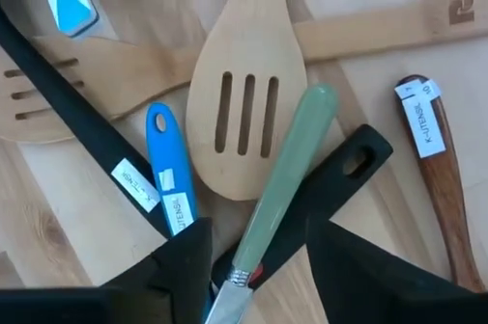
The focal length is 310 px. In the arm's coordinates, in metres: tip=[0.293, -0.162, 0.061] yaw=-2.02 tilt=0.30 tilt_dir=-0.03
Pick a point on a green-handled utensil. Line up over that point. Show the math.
Green-handled utensil: pixel (283, 178)
Going straight down, the gripper lands at: (266, 209)
Gap right in the image ≈ 0.007 m
Gap up in the image ≈ 0.015 m
Image right, in the arm's axes = (cos(yaw), sin(yaw)) = (cos(-2.02), sin(-2.02)) = (-0.434, -0.901)
Image up, in the arm's axes = (-sin(yaw), cos(yaw)) = (0.901, -0.434)
Move = gap right · image right + gap up · image up = 0.007 · (-0.434, -0.901) + 0.015 · (0.901, -0.434) = (0.010, -0.013) m
New position = tip + move = (0.293, -0.162) + (0.010, -0.013) = (0.303, -0.175) m
Distance to move = √(0.010² + (-0.013)²) = 0.016 m
Lined up before the move (within 0.02 m)? 0.016 < 0.02, so yes
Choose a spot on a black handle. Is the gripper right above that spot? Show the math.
Black handle: pixel (329, 188)
Going straight down, the gripper lands at: (266, 209)
Gap right in the image ≈ 0.031 m
Gap up in the image ≈ 0.008 m
Image right, in the arm's axes = (cos(yaw), sin(yaw)) = (cos(-2.02), sin(-2.02)) = (-0.434, -0.901)
Image up, in the arm's axes = (-sin(yaw), cos(yaw)) = (0.901, -0.434)
Move = gap right · image right + gap up · image up = 0.031 · (-0.434, -0.901) + 0.008 · (0.901, -0.434) = (-0.006, -0.031) m
New position = tip + move = (0.293, -0.162) + (-0.006, -0.031) = (0.287, -0.193) m
Distance to move = √((-0.006)² + (-0.031)²) = 0.032 m
Lined up (within 0.02 m)? 0.032 ≥ 0.02, so no
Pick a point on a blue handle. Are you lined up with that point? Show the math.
Blue handle: pixel (168, 184)
Going straight down, the gripper lands at: (266, 209)
Gap right in the image ≈ -0.047 m
Gap up in the image ≈ 0.012 m
Image right, in the arm's axes = (cos(yaw), sin(yaw)) = (cos(-2.02), sin(-2.02)) = (-0.434, -0.901)
Image up, in the arm's axes = (-sin(yaw), cos(yaw)) = (0.901, -0.434)
Move = gap right · image right + gap up · image up = -0.047 · (-0.434, -0.901) + 0.012 · (0.901, -0.434) = (0.031, 0.037) m
New position = tip + move = (0.293, -0.162) + (0.031, 0.037) = (0.324, -0.125) m
Distance to move = √(0.031² + 0.037²) = 0.048 m
Lined up (within 0.02 m)? 0.048 ≥ 0.02, so no
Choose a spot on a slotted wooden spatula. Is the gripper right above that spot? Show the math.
Slotted wooden spatula: pixel (242, 107)
Going straight down, the gripper lands at: (266, 209)
Gap right in the image ≈ -0.013 m
Gap up in the image ≈ 0.050 m
Image right, in the arm's axes = (cos(yaw), sin(yaw)) = (cos(-2.02), sin(-2.02)) = (-0.434, -0.901)
Image up, in the arm's axes = (-sin(yaw), cos(yaw)) = (0.901, -0.434)
Move = gap right · image right + gap up · image up = -0.013 · (-0.434, -0.901) + 0.050 · (0.901, -0.434) = (0.051, -0.010) m
New position = tip + move = (0.293, -0.162) + (0.051, -0.010) = (0.344, -0.172) m
Distance to move = √(0.051² + (-0.010)²) = 0.052 m
Lined up (within 0.02 m)? 0.052 ≥ 0.02, so no
